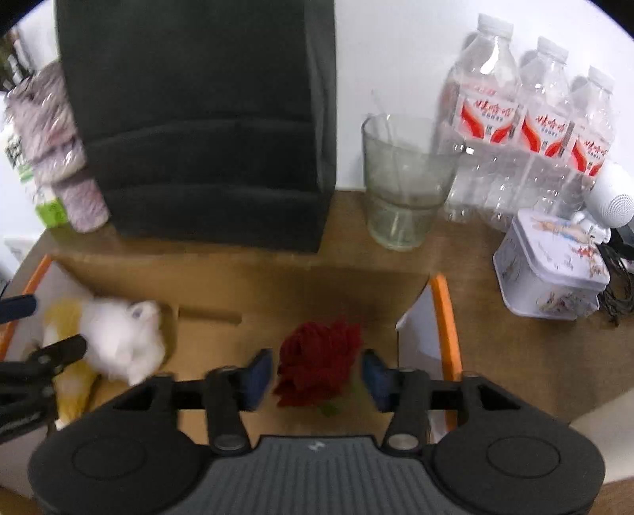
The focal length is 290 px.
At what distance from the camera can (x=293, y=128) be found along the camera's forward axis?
180 mm

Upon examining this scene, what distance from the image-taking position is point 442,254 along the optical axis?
26.3 centimetres

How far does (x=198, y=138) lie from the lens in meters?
0.20

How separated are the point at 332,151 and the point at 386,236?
0.317ft

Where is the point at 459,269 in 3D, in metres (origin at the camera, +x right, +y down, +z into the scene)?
(0.132, -0.016, 0.251)

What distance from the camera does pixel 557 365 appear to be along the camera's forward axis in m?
0.19

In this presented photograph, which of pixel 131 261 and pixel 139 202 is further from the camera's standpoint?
pixel 139 202

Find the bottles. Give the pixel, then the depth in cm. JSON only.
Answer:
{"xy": [527, 119], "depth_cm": 18.1}

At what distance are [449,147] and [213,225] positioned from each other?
23.6 cm

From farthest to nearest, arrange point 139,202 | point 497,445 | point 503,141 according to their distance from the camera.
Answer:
point 139,202
point 503,141
point 497,445

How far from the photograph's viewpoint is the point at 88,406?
0.555ft

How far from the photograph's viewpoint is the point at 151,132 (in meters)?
0.20

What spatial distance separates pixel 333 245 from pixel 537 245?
0.18m

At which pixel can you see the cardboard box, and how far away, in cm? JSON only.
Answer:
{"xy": [317, 277], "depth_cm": 17.4}

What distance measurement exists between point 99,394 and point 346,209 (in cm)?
29.7

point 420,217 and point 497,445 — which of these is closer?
point 497,445

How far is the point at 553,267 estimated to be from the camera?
176 millimetres

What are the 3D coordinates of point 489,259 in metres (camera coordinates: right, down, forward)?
(0.171, -0.026, 0.257)

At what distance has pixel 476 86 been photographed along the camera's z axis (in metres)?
0.18
